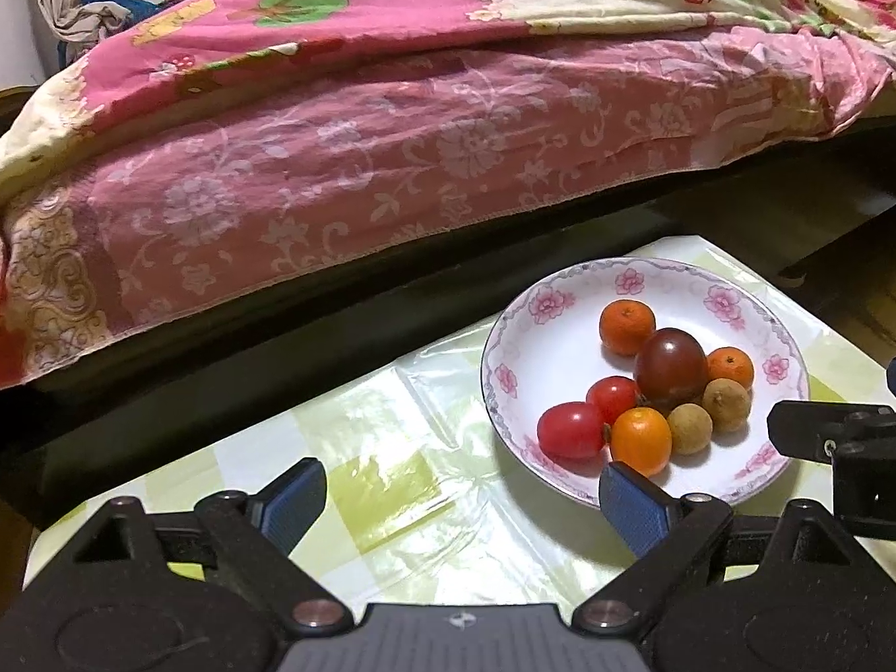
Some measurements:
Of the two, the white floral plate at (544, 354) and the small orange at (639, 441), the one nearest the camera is the small orange.
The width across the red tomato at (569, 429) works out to 3.2 cm.
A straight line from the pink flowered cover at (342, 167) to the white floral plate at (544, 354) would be 15.9 cm long.
